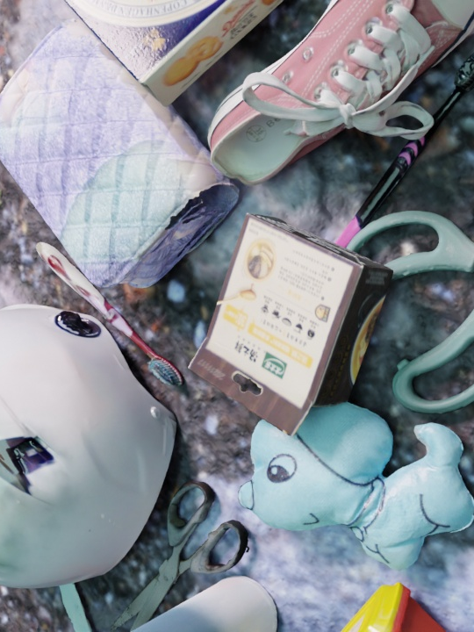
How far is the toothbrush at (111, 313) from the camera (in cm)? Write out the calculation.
Opposite edges: (38, 243), (179, 386)
Real size parallel to the image plane ≈ 17.0 cm
Apparent size = √((179 − 38)² + (386 − 243)²) = 201 px
Focal length ≈ 810 px
Depth = focal length × real size ÷ apparent size = 810 × 17.0 ÷ 201 = 68.5 cm
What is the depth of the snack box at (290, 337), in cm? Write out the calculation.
Opposite edges: (324, 240), (257, 416)
Real size parallel to the image plane ≈ 13.4 cm
Apparent size = √((324 − 257)² + (416 − 240)²) = 188 px
Depth = focal length × real size ÷ apparent size = 810 × 13.4 ÷ 188 = 57.7 cm
